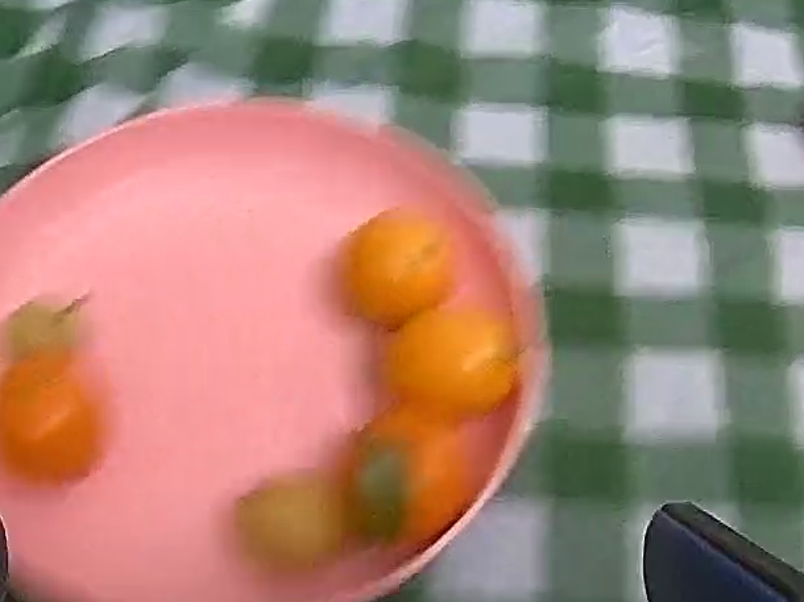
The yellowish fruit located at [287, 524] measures 1.2 in across.
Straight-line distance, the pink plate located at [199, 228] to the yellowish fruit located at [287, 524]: 5.0 in.
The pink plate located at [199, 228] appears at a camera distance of 14.0 in.
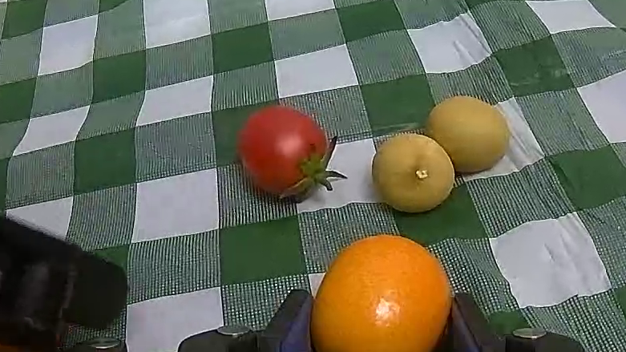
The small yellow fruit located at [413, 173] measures 1.1 in across.
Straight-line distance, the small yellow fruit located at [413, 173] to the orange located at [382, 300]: 2.8 in.
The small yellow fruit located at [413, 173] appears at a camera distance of 7.7 in.
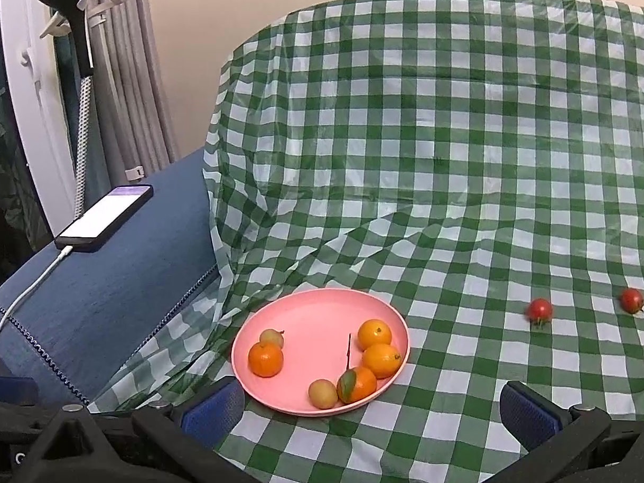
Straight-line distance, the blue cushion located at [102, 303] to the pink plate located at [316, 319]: 10.4 in.
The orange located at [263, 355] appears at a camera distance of 16.3 in.
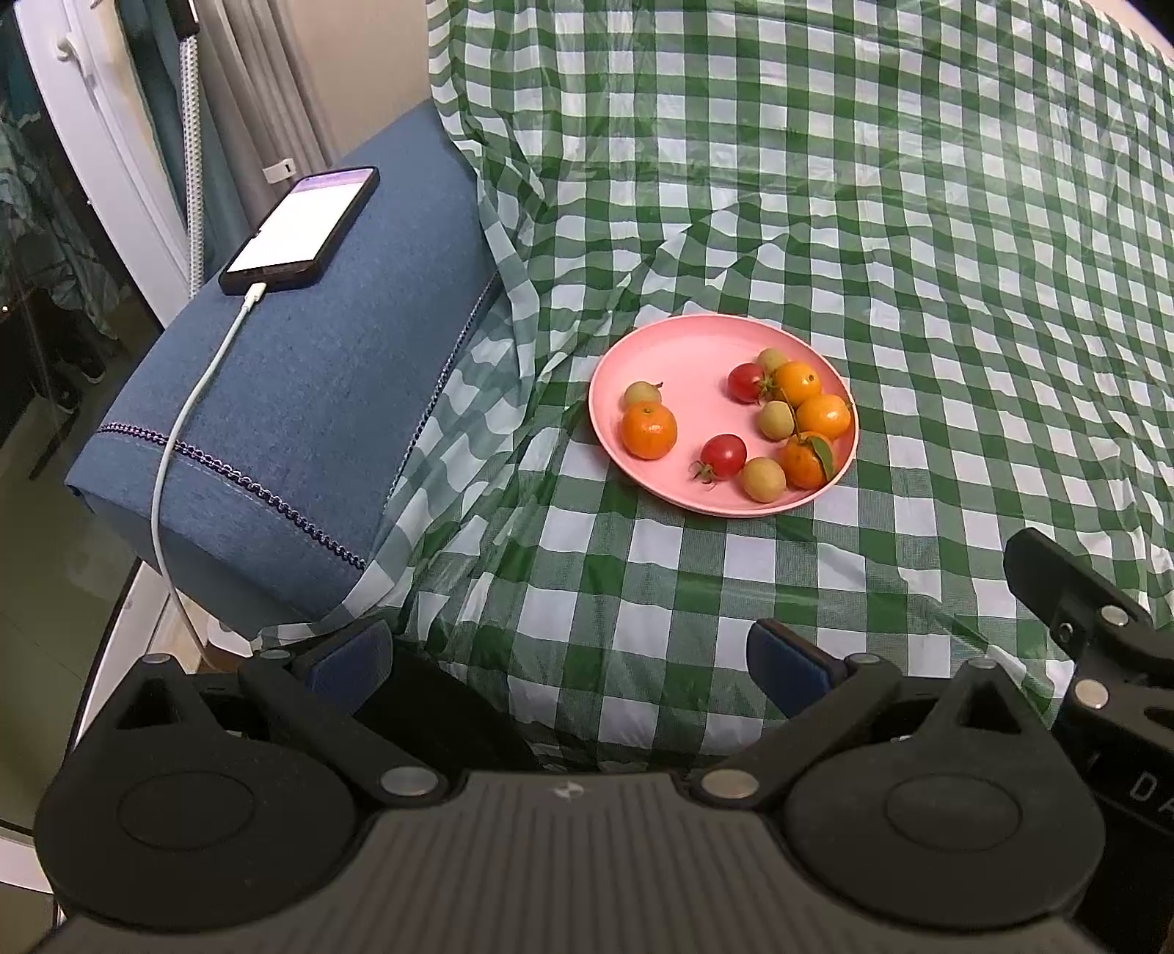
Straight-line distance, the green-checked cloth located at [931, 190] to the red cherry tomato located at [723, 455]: 20.1 in.
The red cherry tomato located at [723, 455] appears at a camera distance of 13.8 in.
